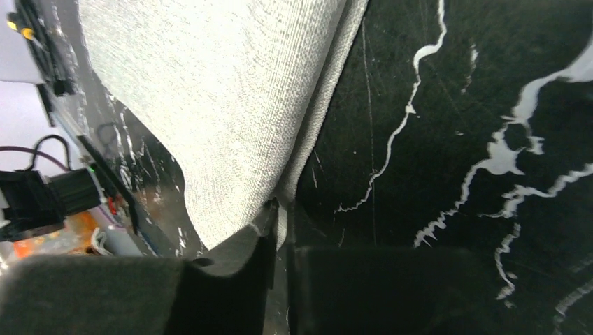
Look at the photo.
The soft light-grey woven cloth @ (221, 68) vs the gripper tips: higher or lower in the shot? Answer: higher
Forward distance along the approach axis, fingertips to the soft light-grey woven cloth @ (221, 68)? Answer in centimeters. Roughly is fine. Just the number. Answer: 5
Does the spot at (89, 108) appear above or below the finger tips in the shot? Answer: above
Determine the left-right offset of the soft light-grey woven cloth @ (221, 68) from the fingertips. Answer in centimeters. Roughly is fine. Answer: left by 3
